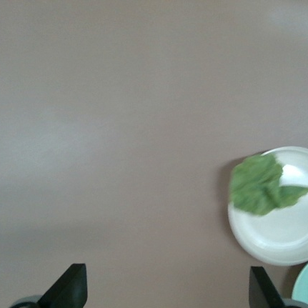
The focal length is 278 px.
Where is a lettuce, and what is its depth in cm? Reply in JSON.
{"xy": [259, 184], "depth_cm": 46.2}
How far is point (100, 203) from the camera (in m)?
0.475
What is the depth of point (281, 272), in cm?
49.2
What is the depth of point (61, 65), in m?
0.460
